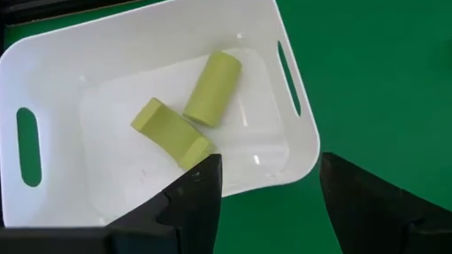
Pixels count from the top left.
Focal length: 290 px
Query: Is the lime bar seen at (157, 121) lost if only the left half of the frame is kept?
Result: no
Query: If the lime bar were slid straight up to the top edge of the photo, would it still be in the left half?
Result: yes
